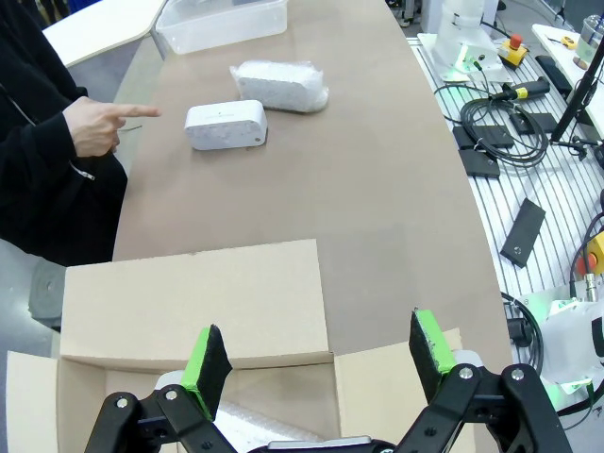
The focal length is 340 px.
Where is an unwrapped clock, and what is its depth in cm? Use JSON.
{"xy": [227, 125], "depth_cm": 53.1}
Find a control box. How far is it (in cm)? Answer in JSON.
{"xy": [513, 53], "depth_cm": 77.5}
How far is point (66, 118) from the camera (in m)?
0.41
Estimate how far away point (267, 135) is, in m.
0.59
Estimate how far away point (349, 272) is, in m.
0.47
